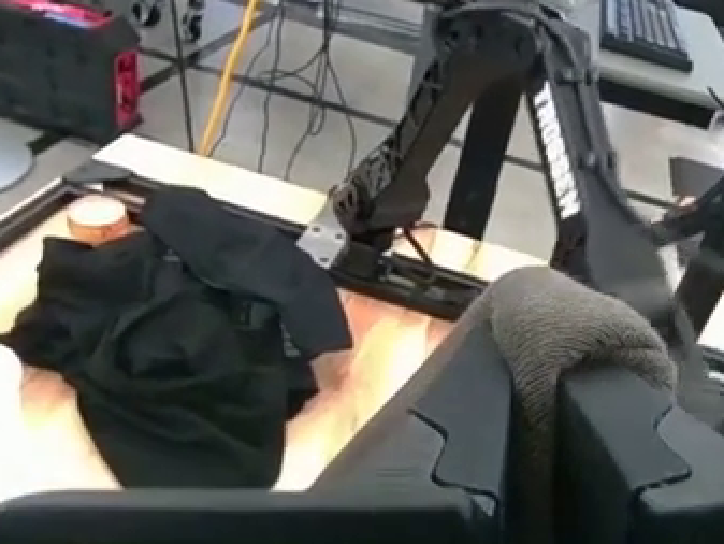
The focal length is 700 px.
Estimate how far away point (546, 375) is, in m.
0.086
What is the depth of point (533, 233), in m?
2.406
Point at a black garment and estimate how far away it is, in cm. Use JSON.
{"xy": [166, 319], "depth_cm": 59.4}
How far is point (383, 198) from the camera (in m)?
0.719
